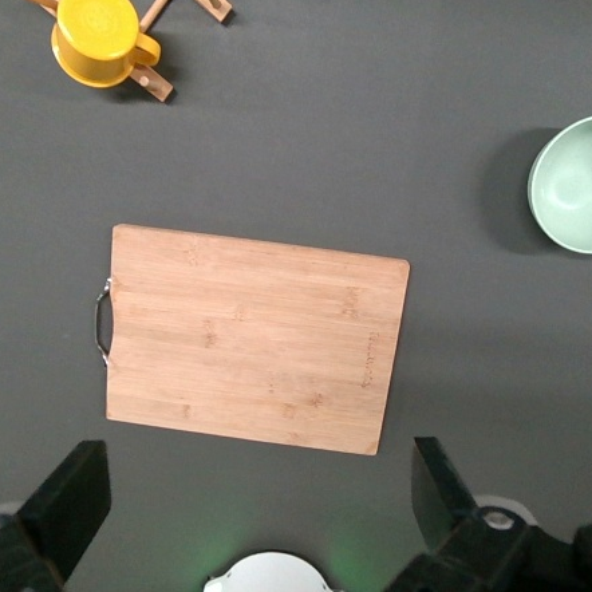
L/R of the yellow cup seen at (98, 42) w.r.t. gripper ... left
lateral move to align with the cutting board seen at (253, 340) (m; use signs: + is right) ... -0.037
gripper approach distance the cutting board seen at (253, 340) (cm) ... 42.8
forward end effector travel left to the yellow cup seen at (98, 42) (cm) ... 30.2
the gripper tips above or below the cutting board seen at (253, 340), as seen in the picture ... below
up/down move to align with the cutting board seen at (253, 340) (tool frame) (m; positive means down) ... 0.049
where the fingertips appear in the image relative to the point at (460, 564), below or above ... above
